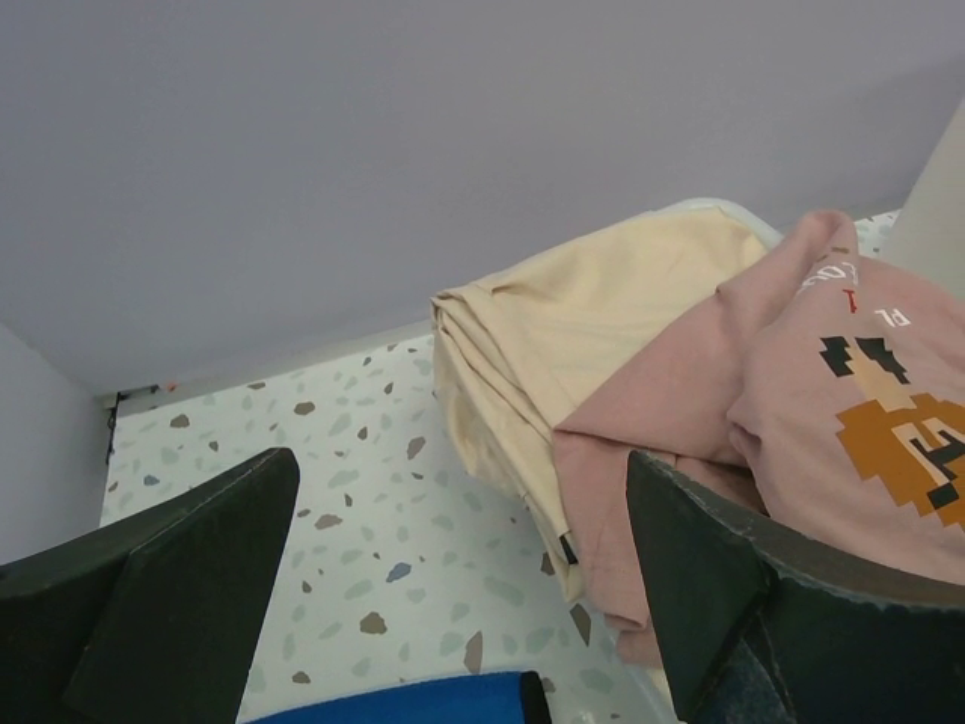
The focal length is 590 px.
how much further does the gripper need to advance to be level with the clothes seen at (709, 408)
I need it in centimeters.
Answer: Roughly 9.9cm.
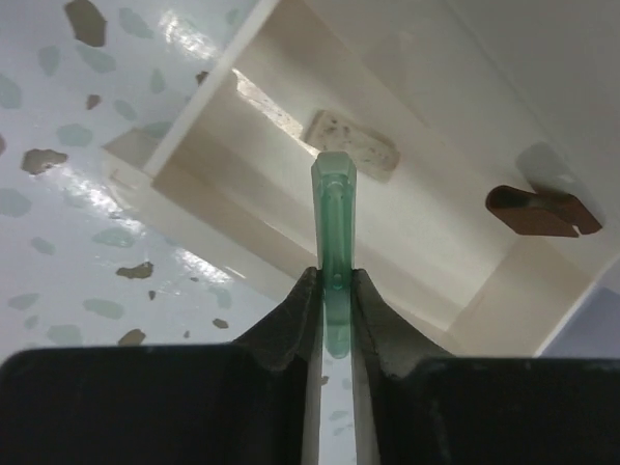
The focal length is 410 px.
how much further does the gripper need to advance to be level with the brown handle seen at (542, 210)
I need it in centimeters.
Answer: Roughly 1.3cm.
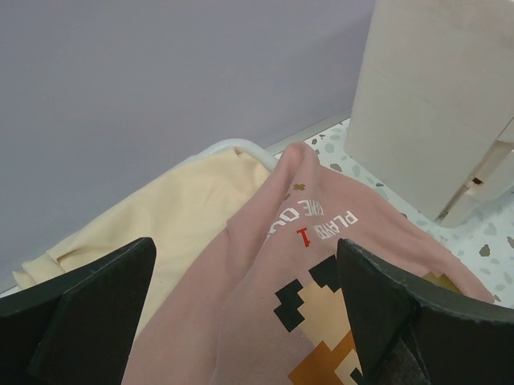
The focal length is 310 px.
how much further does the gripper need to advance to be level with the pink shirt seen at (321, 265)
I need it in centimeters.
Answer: Roughly 2.5cm.
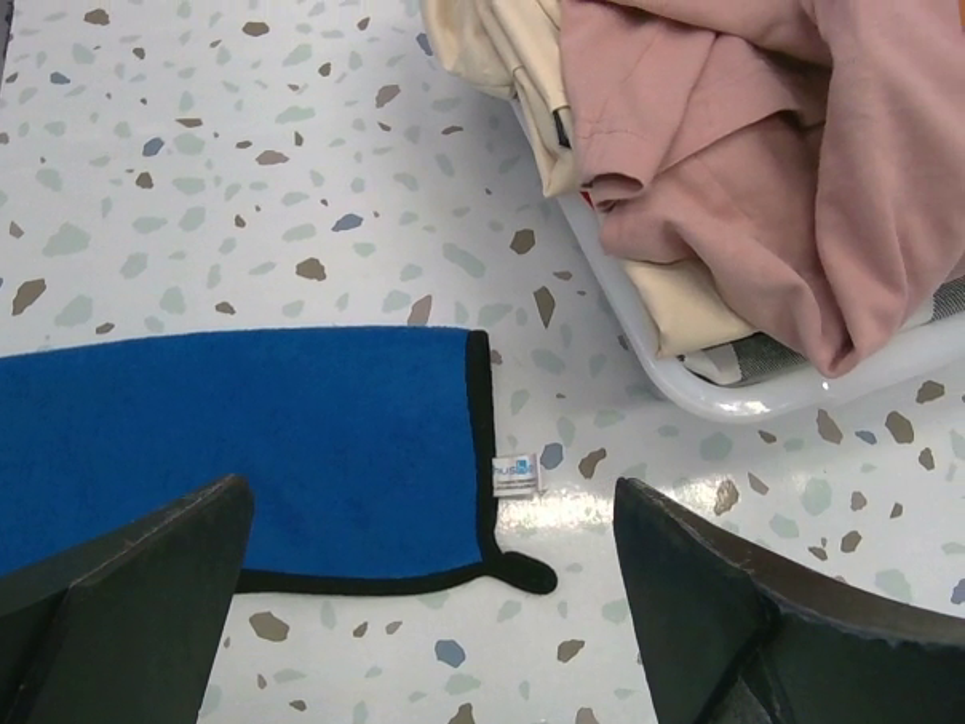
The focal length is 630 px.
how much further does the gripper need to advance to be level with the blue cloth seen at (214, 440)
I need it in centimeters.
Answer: Roughly 12.4cm.
